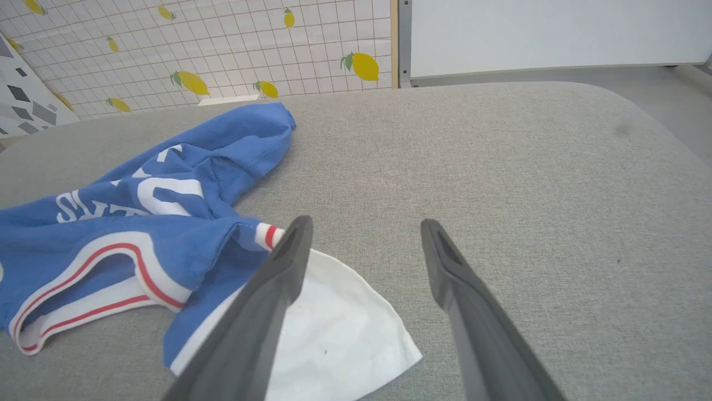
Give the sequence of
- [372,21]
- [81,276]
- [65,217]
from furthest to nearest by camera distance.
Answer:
[372,21], [65,217], [81,276]

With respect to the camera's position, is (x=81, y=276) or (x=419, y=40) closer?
(x=81, y=276)

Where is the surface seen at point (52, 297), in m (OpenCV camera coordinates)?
(-0.241, 0.078, 0.207)

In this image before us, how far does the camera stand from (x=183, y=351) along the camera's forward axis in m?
0.17

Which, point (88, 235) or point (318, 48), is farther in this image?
point (318, 48)

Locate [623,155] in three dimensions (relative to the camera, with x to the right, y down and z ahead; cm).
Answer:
(26.6, -4.3, 26.3)

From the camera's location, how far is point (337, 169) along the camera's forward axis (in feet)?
0.89

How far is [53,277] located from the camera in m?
0.20

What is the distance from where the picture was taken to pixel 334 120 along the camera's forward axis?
335 millimetres

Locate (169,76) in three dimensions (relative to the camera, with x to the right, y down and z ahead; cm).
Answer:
(-59.7, -39.5, 87.1)

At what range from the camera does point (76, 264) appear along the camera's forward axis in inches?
7.90

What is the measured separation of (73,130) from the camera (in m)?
0.43

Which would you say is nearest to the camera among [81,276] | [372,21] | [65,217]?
[81,276]

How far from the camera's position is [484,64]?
85.2 cm

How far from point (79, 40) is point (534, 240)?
1.25m

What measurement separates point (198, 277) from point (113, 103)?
116.7cm

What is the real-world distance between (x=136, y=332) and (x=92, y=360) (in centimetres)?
3.4

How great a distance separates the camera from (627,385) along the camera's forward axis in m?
0.14

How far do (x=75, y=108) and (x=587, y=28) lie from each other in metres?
1.72

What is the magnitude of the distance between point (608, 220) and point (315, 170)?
0.25 m

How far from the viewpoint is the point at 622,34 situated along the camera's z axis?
764mm

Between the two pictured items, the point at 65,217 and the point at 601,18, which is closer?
the point at 65,217

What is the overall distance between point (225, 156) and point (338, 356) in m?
0.18
